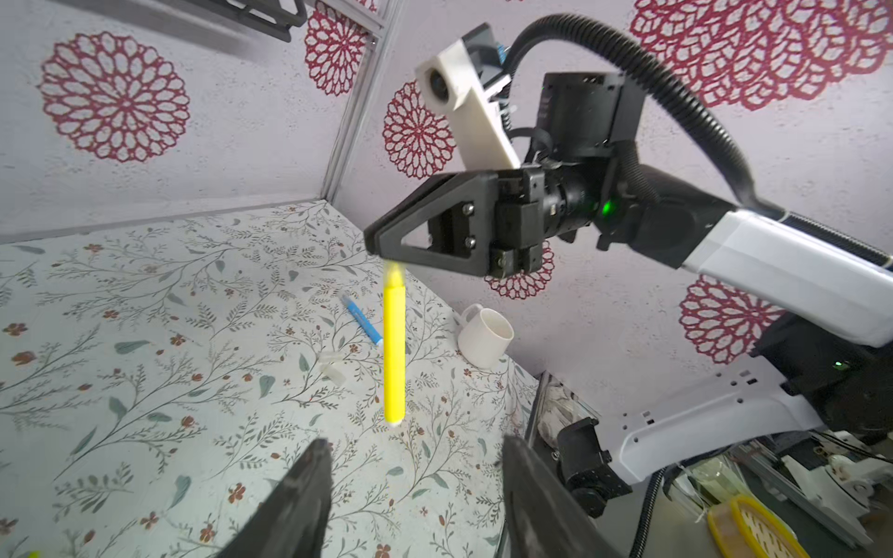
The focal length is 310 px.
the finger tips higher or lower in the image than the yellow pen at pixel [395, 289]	lower
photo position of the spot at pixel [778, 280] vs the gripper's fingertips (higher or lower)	higher
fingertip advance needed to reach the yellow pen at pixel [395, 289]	10.4 centimetres
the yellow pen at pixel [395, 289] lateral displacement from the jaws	left: 1.8 centimetres
